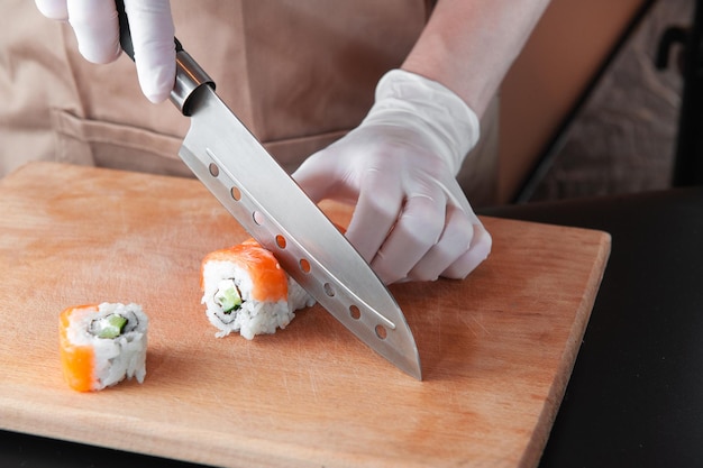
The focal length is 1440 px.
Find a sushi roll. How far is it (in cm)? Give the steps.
Location: (248, 291)
Edges: (201, 268), (294, 313)
Apparent size = sqrt((294 - 201)^2 + (313 - 268)^2) = 103 px
True size: about 5.3 cm
Depth = focal length * true size / apparent size = 1440 * 5.3 / 103 = 74.1 cm
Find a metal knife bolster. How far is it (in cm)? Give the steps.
Location: (186, 80)
Edges: (180, 43), (185, 115)
Apparent size = sqrt((185 - 180)^2 + (115 - 43)^2) = 72 px
True size: about 3.8 cm
Depth = focal length * true size / apparent size = 1440 * 3.8 / 72 = 76.0 cm
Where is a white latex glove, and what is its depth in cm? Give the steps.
Location: (405, 182)
Edges: (387, 74), (421, 278)
Apparent size = sqrt((421 - 387)^2 + (278 - 74)^2) = 207 px
True size: about 11.5 cm
Depth = focal length * true size / apparent size = 1440 * 11.5 / 207 = 80.0 cm
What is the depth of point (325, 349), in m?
0.737
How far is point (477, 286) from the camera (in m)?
0.791
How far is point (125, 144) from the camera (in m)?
0.949
